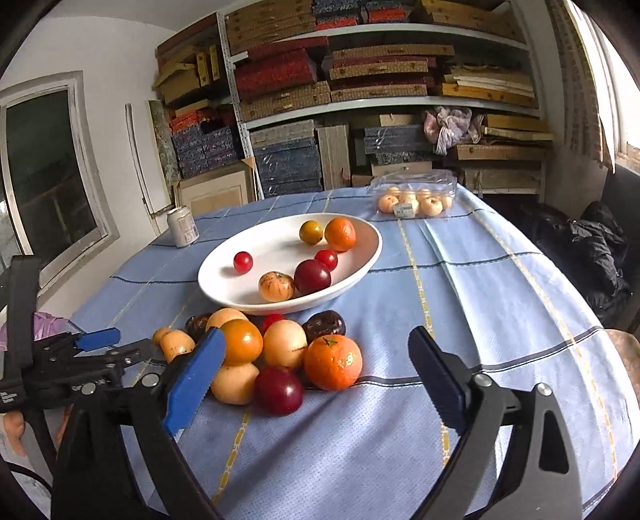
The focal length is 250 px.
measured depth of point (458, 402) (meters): 0.061
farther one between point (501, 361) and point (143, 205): point (143, 205)
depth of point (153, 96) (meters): 1.183
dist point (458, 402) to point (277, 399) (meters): 0.130
